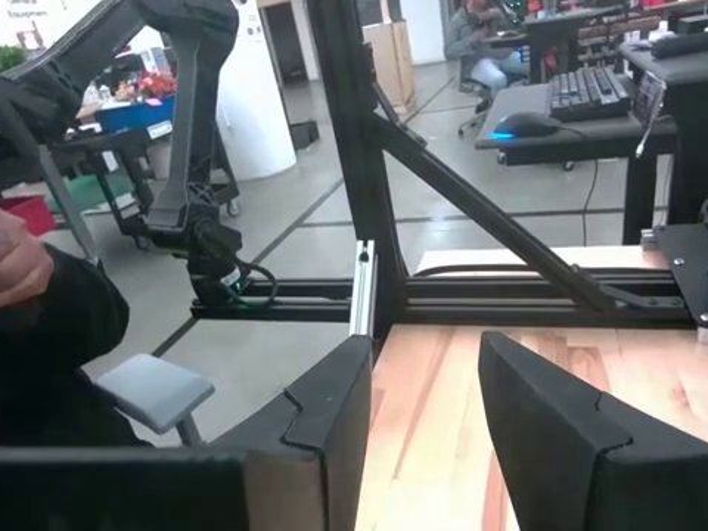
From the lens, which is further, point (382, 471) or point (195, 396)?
point (195, 396)

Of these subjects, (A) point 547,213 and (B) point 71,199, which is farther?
(B) point 71,199

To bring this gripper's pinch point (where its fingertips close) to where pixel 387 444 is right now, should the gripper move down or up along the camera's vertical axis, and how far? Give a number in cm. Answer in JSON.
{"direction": "down", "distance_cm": 13.0}

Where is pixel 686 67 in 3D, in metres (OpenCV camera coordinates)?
(0.593, -0.354, 0.814)

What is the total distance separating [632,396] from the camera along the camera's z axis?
15.06 inches

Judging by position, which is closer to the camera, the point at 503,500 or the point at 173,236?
the point at 503,500

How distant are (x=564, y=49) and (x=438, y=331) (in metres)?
3.44

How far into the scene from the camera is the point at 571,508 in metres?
0.07

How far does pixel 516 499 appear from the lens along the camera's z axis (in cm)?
8.3

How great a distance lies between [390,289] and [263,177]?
12.927 ft

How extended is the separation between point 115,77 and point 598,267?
12.716 ft

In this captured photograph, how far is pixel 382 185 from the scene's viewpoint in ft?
1.56

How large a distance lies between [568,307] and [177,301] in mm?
2495

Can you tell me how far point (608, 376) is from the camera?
1.333 ft

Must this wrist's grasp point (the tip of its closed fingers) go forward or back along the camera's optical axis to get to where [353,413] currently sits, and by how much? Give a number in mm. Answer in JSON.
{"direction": "back", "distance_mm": 32}

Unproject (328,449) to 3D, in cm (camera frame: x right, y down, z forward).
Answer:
(-0.3, 2.3, 6.1)

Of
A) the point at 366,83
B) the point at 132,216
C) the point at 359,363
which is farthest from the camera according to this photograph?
the point at 132,216

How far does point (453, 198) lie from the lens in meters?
0.46

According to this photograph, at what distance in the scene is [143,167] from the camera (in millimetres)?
3507

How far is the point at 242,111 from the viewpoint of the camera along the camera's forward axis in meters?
3.86

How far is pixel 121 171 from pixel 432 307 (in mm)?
3653

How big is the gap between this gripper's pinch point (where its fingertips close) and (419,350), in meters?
0.40

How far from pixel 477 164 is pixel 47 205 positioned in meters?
3.08

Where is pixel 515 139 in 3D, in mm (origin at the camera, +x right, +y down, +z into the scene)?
(312, -243, 906)

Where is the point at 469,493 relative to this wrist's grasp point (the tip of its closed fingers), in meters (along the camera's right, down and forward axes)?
(0.067, 0.145, 0.230)

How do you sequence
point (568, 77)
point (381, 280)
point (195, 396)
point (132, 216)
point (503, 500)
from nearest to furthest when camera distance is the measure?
point (503, 500) < point (381, 280) < point (195, 396) < point (568, 77) < point (132, 216)

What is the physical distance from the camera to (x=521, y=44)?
328.1cm
